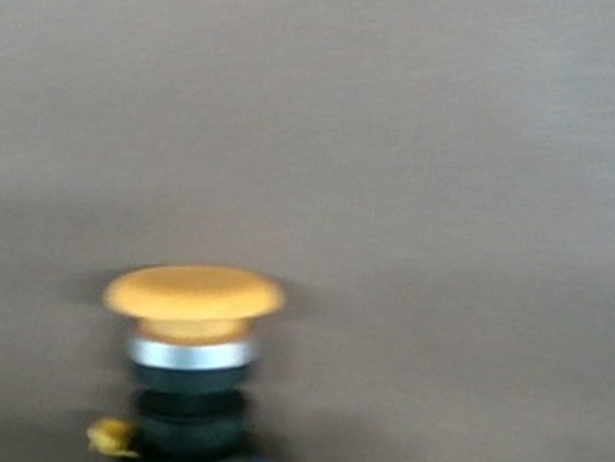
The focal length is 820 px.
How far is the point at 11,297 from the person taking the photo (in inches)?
8.25

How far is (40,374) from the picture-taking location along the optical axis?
0.21 meters

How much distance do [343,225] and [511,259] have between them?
0.04m

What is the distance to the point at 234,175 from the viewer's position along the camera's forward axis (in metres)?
0.21

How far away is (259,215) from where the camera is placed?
208mm

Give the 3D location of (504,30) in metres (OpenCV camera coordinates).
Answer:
(0.050, -0.051, 0.204)

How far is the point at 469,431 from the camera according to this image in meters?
0.21

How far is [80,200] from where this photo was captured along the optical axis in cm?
20.7

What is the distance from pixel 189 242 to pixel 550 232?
0.09 meters

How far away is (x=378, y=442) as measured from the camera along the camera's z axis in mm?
213

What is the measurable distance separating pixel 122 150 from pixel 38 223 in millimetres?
29

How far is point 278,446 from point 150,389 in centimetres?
4.1

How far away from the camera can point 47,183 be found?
0.21 meters

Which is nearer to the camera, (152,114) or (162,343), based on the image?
(162,343)

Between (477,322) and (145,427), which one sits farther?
(477,322)

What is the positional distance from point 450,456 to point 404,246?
5.7 cm

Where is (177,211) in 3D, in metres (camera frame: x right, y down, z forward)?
(-0.033, -0.005, 0.208)

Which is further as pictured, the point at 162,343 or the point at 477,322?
the point at 477,322

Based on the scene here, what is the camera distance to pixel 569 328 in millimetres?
212

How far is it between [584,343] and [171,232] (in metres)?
0.11

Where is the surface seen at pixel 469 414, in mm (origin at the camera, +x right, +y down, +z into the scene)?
(42, 48, 213)
